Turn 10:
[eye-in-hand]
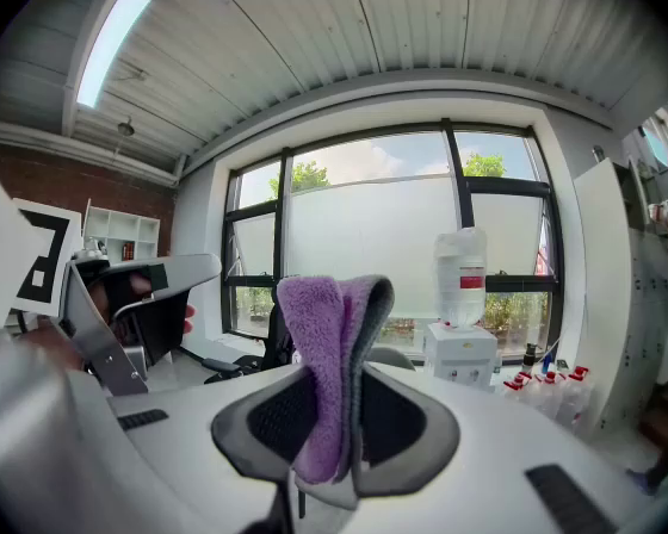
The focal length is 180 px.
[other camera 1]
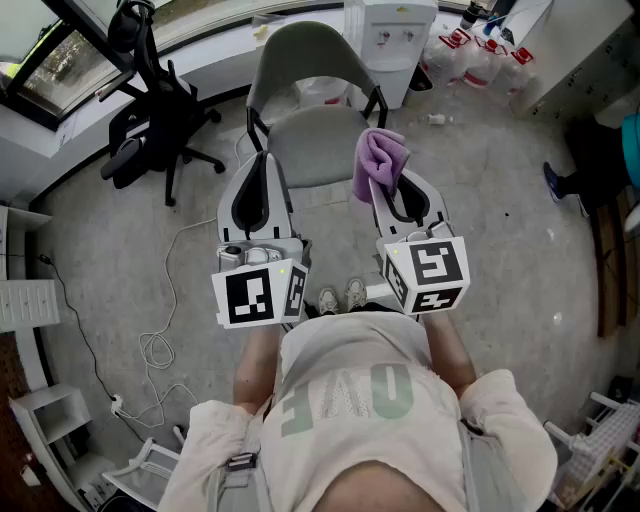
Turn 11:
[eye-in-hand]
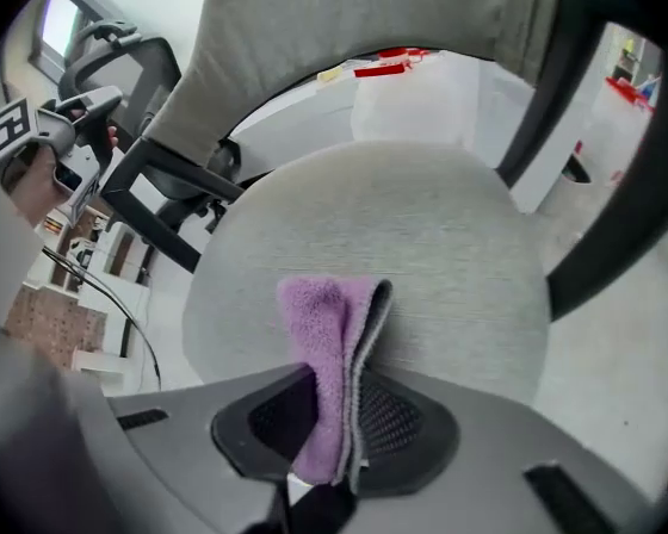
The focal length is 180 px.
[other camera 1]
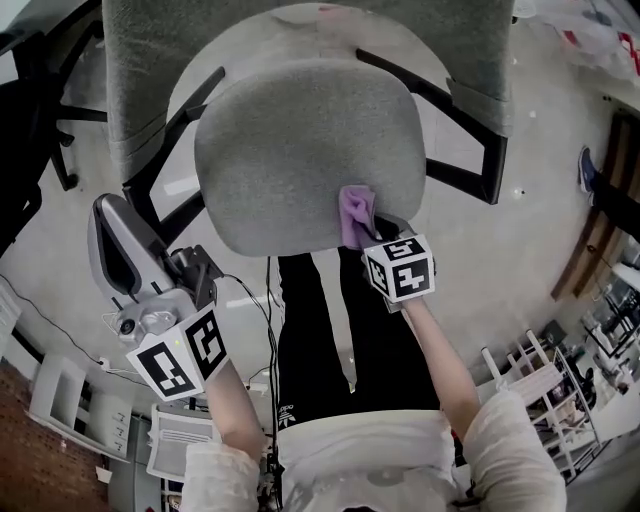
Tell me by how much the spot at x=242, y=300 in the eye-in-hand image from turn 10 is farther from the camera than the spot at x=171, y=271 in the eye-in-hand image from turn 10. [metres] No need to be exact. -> The extra depth of the spot at x=242, y=300 in the eye-in-hand image from turn 10 over the spot at x=171, y=271 in the eye-in-hand image from turn 10 is 1.9 metres.
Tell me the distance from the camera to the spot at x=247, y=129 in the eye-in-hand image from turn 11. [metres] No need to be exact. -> From the lens, the spot at x=247, y=129 in the eye-in-hand image from turn 11 is about 0.7 metres away.
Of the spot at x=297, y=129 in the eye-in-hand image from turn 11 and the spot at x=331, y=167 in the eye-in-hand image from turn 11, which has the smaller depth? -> Between the spot at x=297, y=129 in the eye-in-hand image from turn 11 and the spot at x=331, y=167 in the eye-in-hand image from turn 11, the one that comes first in depth is the spot at x=331, y=167 in the eye-in-hand image from turn 11.
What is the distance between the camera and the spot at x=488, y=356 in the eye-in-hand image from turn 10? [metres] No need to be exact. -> The spot at x=488, y=356 in the eye-in-hand image from turn 10 sits 0.6 metres from the camera.
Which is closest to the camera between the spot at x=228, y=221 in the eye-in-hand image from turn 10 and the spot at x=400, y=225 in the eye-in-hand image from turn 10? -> Between the spot at x=228, y=221 in the eye-in-hand image from turn 10 and the spot at x=400, y=225 in the eye-in-hand image from turn 10, the lens is nearest to the spot at x=400, y=225 in the eye-in-hand image from turn 10.
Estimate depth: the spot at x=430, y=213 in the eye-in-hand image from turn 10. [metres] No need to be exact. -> The camera is separated from the spot at x=430, y=213 in the eye-in-hand image from turn 10 by 1.3 metres.
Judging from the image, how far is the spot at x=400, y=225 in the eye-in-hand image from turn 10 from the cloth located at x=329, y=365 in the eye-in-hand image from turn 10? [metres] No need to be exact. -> Straight-line distance, the spot at x=400, y=225 in the eye-in-hand image from turn 10 to the cloth located at x=329, y=365 in the eye-in-hand image from turn 10: 1.5 metres.
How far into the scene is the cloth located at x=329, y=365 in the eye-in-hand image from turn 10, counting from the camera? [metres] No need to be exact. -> The cloth located at x=329, y=365 in the eye-in-hand image from turn 10 sits 0.1 metres from the camera.
